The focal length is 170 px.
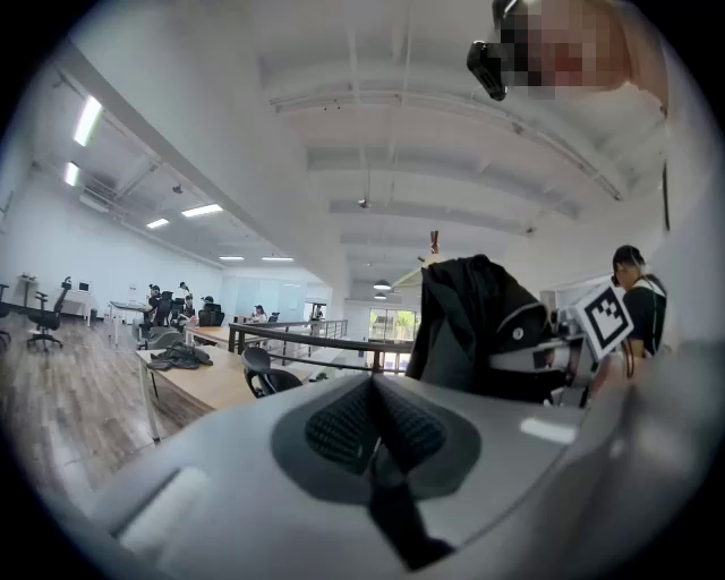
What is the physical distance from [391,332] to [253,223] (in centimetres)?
567.6

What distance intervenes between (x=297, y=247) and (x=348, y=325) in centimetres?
411.6

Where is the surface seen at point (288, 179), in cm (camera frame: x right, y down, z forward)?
(-111.5, -156.3, 205.9)

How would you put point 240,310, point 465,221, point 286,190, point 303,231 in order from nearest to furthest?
1. point 286,190
2. point 303,231
3. point 465,221
4. point 240,310

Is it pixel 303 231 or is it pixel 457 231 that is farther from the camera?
pixel 457 231

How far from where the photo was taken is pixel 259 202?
1.66 metres

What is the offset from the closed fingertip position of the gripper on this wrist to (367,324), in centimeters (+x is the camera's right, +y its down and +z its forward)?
(2.1, 127.8, 623.2)

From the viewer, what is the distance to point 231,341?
5.034 ft

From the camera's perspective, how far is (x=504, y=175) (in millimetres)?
2204

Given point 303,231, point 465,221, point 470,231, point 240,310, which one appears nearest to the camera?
point 303,231

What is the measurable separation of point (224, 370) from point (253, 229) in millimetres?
1698

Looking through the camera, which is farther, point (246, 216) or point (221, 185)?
point (246, 216)

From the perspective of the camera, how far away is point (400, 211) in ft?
12.54

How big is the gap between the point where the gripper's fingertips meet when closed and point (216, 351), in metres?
1.98

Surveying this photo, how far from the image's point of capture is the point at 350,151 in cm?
227.2

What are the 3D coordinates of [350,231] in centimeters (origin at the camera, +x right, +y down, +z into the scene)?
(-50.5, -179.7, 514.1)

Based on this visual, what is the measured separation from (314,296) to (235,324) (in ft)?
13.93

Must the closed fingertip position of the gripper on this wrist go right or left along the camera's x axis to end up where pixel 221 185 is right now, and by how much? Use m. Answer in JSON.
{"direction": "left", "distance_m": 1.282}

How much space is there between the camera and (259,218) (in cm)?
173.0

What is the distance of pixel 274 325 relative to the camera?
2.44 meters

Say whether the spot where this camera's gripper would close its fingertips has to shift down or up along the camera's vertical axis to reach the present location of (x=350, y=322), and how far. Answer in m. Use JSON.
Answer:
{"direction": "down", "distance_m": 1.194}

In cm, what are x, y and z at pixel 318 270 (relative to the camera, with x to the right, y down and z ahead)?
(-118.7, -47.5, 412.7)

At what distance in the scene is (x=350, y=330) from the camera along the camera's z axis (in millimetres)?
6307

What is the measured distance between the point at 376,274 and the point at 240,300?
5.29 meters

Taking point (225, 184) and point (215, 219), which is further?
point (215, 219)

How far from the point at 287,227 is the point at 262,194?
73.8 cm

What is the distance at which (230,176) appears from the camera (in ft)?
3.77
